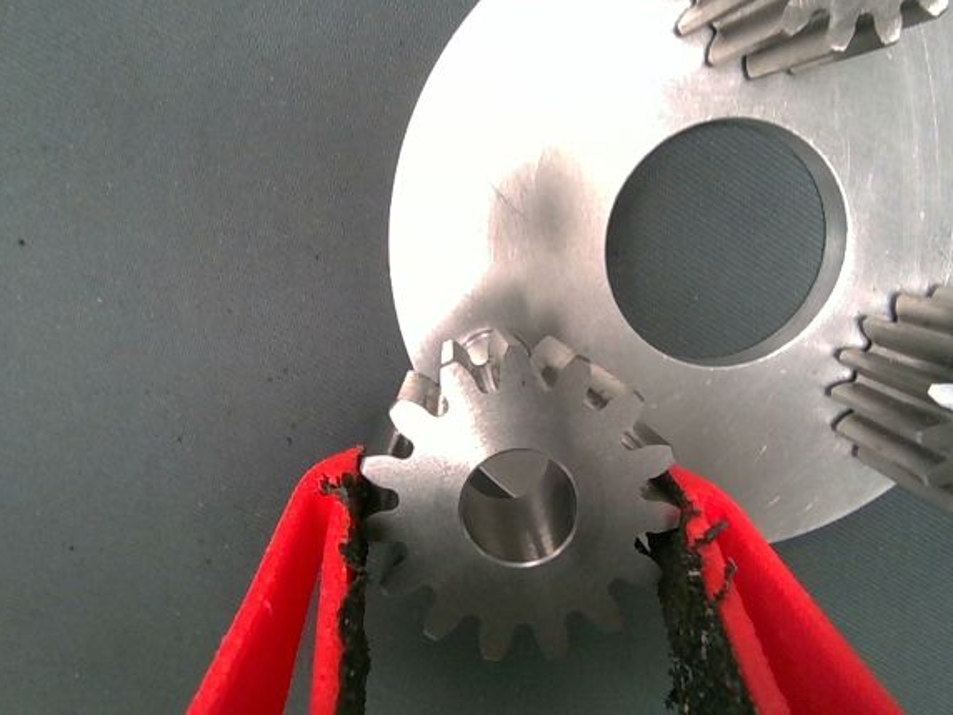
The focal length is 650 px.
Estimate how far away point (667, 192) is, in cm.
13.9
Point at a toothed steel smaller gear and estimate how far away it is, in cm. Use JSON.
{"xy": [527, 489], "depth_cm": 9.6}
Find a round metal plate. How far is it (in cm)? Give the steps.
Location: (563, 77)
Opposite edges: (422, 95), (927, 286)
Apparent size = √((927 - 422)² + (286 - 95)²) = 540 px
Actual size ≈ 11.5 cm
Depth = focal length · actual size / apparent size = 650 · 11.5 / 540 = 13.8 cm
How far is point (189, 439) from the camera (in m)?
0.144
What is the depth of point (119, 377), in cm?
14.1
